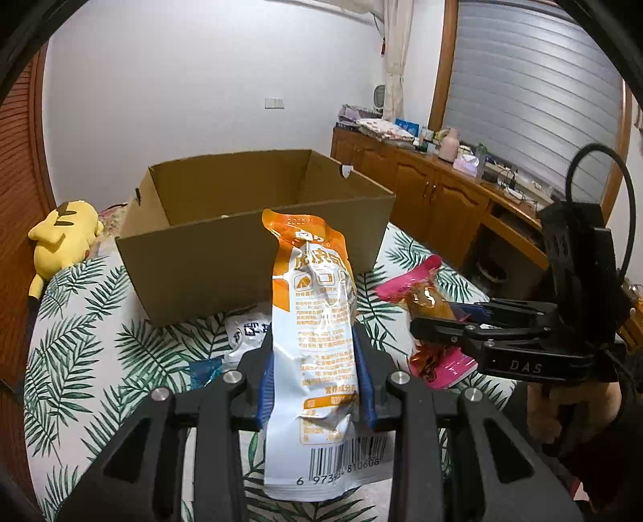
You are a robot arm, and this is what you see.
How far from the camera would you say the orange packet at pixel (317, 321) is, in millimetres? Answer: around 117 mm
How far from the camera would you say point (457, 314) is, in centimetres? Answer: around 19 cm
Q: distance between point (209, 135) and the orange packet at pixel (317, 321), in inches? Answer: around 79 in
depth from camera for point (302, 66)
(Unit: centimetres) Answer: around 155 cm
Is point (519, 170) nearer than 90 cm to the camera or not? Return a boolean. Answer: false
